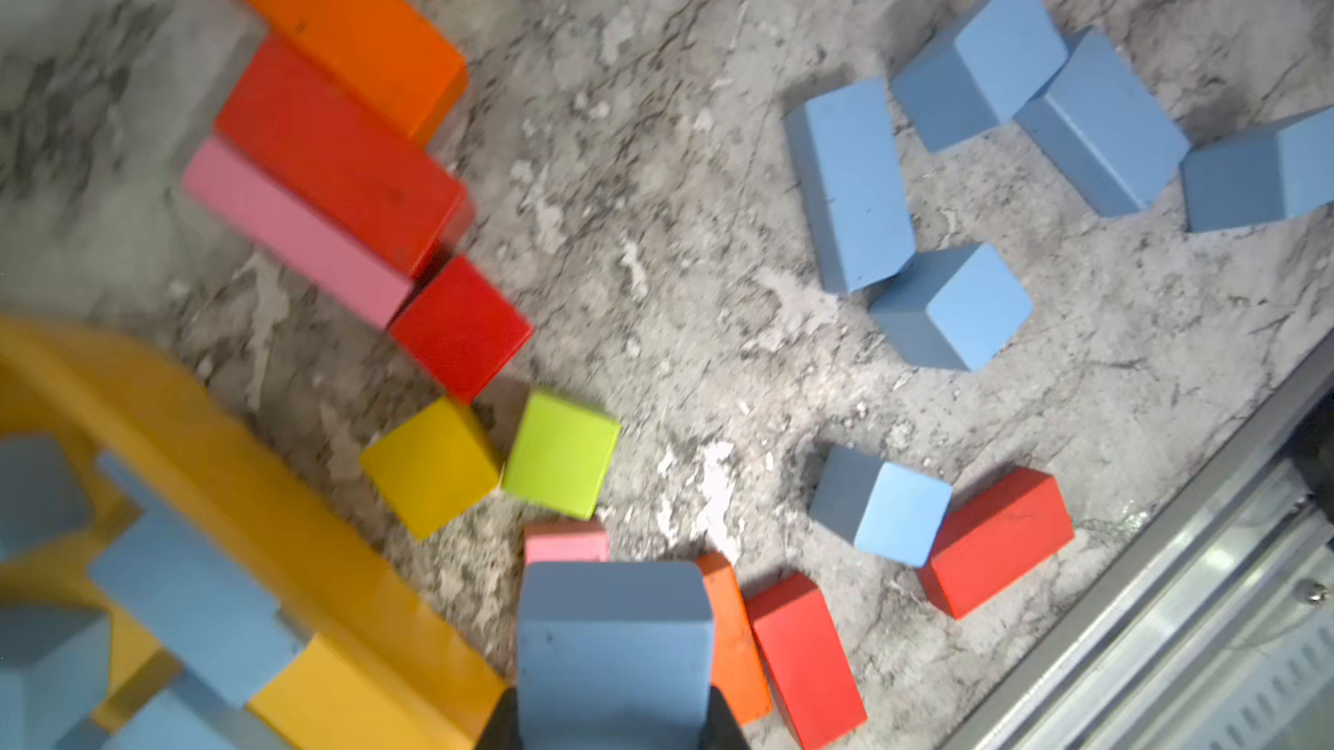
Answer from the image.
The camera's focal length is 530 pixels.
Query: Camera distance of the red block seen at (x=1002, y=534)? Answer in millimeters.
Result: 204mm
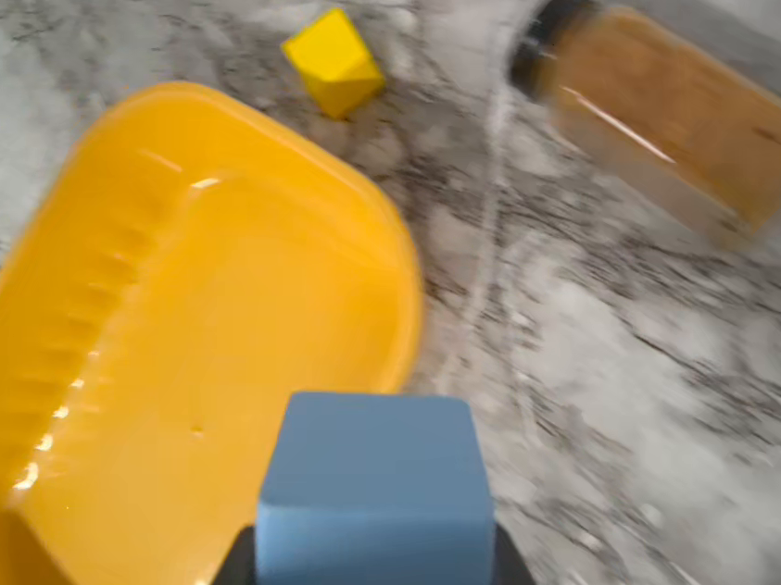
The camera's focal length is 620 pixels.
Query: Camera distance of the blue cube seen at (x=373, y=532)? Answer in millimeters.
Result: 76mm
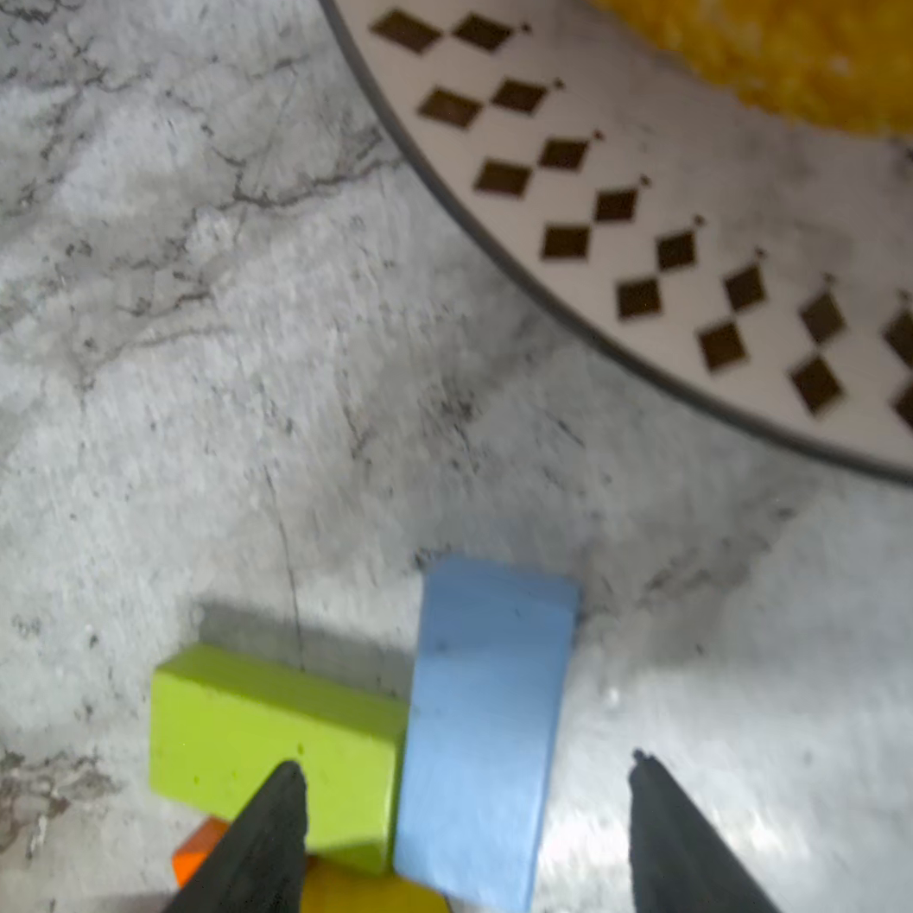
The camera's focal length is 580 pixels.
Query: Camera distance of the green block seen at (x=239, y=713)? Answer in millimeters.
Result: 124mm
